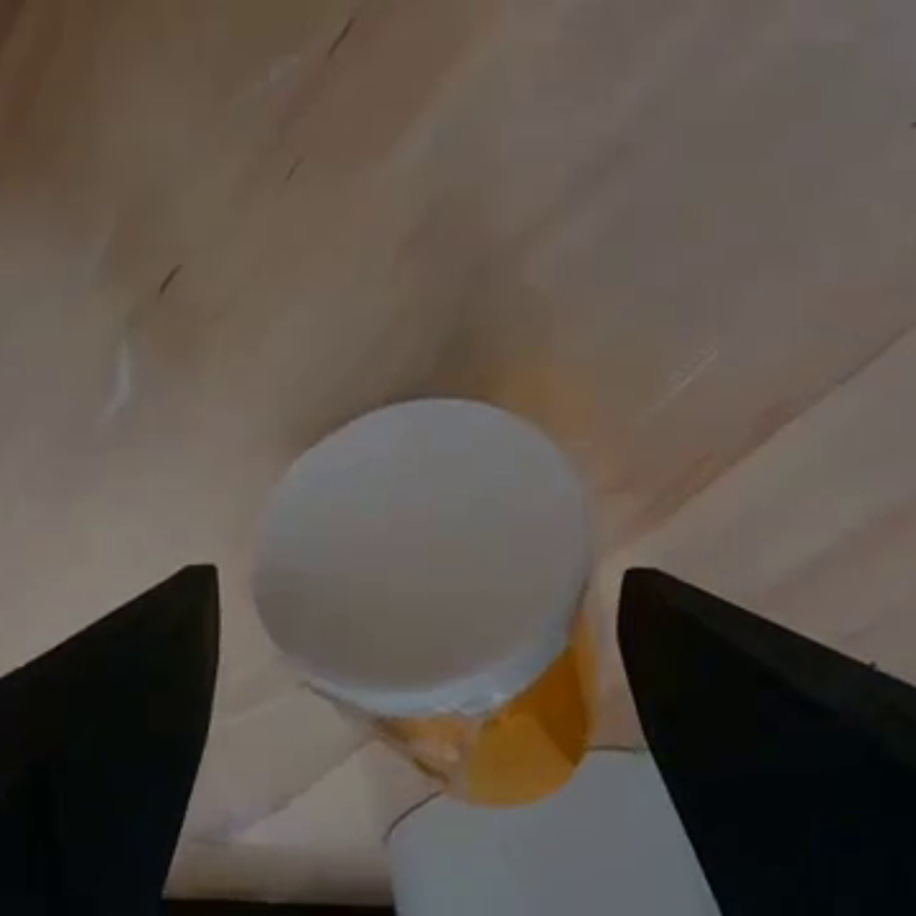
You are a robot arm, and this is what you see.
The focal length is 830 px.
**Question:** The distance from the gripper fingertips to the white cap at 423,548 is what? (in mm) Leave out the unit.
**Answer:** 11

